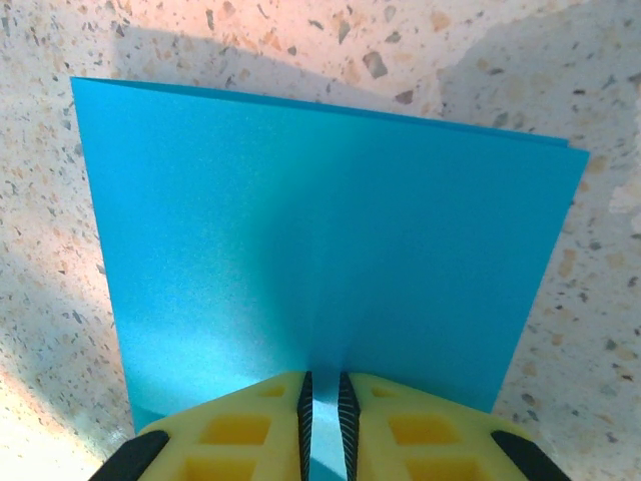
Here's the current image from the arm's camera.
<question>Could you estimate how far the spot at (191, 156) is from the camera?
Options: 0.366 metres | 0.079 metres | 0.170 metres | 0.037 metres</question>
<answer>0.079 metres</answer>
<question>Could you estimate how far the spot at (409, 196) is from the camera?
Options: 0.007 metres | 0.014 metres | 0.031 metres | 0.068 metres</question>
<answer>0.068 metres</answer>
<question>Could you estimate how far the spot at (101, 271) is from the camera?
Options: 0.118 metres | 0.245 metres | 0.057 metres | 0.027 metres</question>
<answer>0.118 metres</answer>
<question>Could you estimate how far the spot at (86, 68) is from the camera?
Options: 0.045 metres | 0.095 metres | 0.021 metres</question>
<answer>0.095 metres</answer>
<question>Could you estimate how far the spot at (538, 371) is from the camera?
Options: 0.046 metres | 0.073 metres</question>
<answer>0.073 metres</answer>
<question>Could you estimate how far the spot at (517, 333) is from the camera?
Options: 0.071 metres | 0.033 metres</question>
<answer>0.071 metres</answer>
